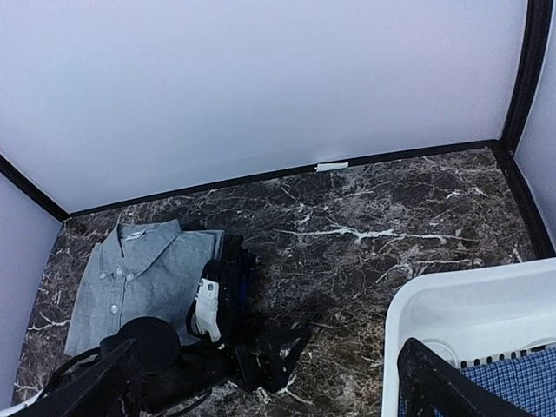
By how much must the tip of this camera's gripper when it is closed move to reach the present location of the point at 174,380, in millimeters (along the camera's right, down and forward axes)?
(-94, 115, 152)

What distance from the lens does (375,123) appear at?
0.489 meters

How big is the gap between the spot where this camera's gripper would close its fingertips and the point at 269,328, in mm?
336

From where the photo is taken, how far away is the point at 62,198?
734 millimetres

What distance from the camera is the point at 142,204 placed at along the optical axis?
2.163 ft

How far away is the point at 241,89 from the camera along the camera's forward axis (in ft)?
1.486

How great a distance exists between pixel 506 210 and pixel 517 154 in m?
0.161

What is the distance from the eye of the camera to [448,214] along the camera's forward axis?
0.411m

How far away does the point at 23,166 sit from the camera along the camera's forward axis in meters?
0.622

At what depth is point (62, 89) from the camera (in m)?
0.440

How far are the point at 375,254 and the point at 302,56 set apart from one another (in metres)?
0.312

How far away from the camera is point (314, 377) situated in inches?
13.65

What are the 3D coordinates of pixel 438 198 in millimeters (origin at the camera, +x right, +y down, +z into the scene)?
(274, -17, 432)

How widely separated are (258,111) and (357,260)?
291 millimetres

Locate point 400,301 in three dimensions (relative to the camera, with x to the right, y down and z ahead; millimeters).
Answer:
(104, 73, 214)

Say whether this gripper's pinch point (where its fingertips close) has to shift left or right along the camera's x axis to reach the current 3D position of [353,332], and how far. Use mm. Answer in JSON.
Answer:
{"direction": "right", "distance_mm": 111}

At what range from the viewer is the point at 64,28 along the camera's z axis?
34.1cm

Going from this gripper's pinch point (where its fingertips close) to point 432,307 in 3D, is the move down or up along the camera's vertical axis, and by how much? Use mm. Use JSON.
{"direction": "down", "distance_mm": 42}

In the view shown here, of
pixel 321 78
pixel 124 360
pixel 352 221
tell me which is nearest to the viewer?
pixel 124 360

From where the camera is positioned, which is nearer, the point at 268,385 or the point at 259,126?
the point at 268,385

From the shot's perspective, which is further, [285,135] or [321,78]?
[285,135]

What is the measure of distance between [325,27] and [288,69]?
88 millimetres

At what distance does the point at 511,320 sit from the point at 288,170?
1.534 feet

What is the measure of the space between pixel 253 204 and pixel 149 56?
0.317 metres

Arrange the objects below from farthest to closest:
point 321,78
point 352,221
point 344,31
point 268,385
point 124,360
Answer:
point 352,221, point 321,78, point 344,31, point 268,385, point 124,360

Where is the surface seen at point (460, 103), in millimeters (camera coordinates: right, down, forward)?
(334, -185, 428)

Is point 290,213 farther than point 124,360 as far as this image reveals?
Yes
